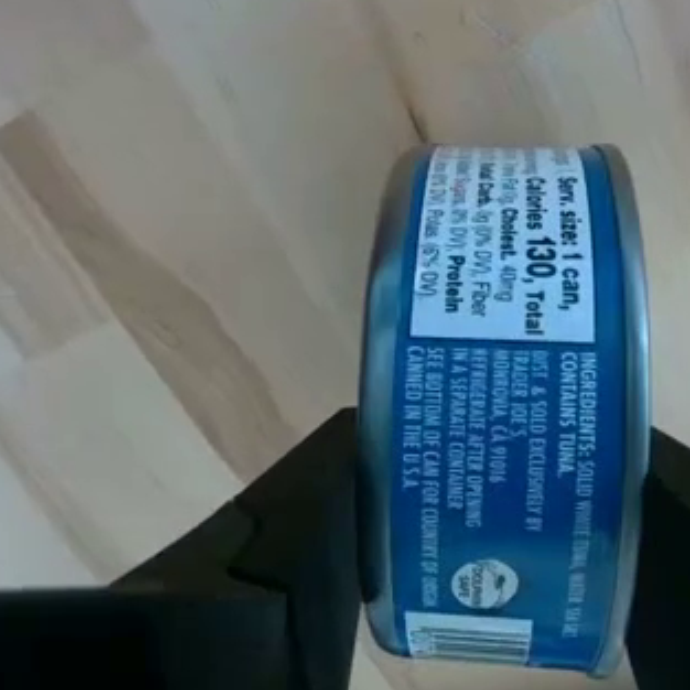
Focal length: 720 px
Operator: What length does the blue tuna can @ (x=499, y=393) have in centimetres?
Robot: 6.8
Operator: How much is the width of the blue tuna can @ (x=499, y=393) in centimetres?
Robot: 3.2
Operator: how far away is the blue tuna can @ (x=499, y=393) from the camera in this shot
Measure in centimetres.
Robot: 8.0
